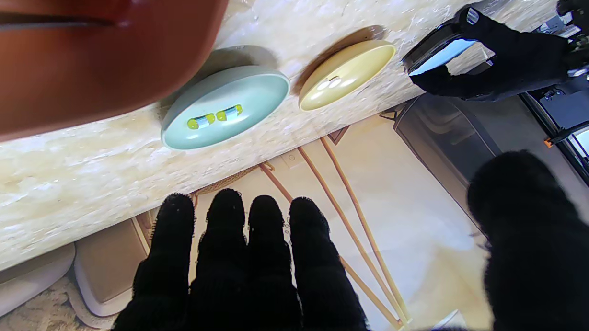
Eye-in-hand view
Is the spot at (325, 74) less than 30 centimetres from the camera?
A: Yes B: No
A
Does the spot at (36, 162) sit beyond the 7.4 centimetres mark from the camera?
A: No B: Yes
B
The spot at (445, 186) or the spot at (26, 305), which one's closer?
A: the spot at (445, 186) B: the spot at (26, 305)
B
